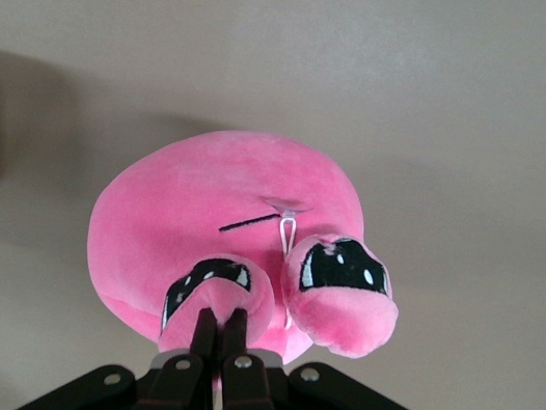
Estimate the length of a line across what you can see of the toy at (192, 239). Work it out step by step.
Real size ~ 15.6 cm
Endpoints: (90, 230), (375, 256)
Apparent size = sqrt((375 - 90)**2 + (256 - 230)**2) = 286 px
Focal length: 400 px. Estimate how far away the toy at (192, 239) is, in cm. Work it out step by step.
Distance from the camera = focal length * real size / apparent size = 400 * 15.6 / 286 = 21.8 cm
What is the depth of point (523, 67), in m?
0.468
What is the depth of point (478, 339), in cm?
57.4
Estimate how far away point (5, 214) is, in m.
0.547
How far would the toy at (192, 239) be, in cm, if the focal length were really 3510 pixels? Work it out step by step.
Distance from the camera = focal length * real size / apparent size = 3510 * 15.6 / 286 = 191.5 cm
